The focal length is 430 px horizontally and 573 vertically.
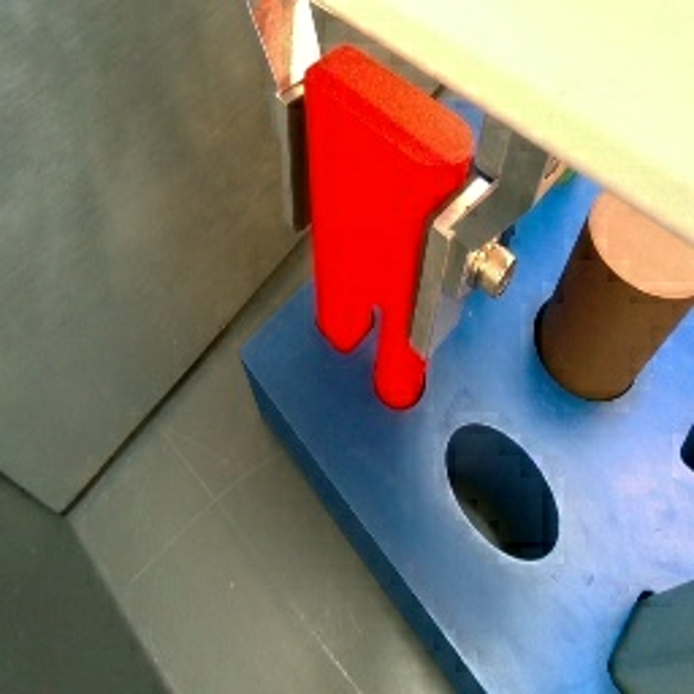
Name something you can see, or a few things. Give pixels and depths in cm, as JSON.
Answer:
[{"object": "blue board", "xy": [410, 557], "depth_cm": 15.0}]

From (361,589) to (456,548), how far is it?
0.060 metres

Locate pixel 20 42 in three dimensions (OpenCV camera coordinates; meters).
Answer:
(-0.149, -0.108, 0.197)

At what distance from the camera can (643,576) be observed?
0.471 feet

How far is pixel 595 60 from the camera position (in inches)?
2.40

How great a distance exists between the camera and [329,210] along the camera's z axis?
13.9 cm

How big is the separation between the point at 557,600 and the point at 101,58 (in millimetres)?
271

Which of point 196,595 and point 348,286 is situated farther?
point 196,595

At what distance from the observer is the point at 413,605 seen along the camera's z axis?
155 millimetres

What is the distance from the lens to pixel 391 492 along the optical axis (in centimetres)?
16.1

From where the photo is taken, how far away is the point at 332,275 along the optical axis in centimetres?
15.6

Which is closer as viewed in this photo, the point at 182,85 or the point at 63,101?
the point at 63,101

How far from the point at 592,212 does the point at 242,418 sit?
0.583 ft

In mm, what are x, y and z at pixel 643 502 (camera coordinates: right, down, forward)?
(112, 42, 154)

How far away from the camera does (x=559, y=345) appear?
16.6 cm

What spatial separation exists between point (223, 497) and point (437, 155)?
0.165 meters

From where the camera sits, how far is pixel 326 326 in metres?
0.179

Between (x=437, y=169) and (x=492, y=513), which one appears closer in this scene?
(x=437, y=169)
